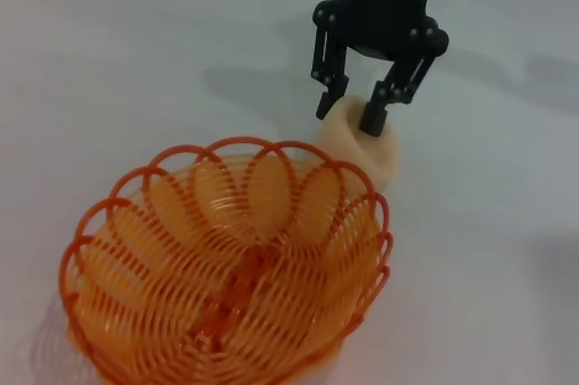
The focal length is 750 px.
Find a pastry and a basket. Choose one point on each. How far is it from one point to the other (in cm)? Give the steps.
Pastry: at (363, 148), depth ~ 45.5 cm
Basket: at (229, 278), depth ~ 36.2 cm
Gap across the image ~ 8.9 cm
Depth gap = 45.5 - 36.2 = 9.3 cm
Straight-line distance = sqrt(gap across the image**2 + depth gap**2) = sqrt(8.9**2 + 9.3**2) = 12.9 cm
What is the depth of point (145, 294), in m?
0.342
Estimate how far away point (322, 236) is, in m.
0.397
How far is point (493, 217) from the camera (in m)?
0.467
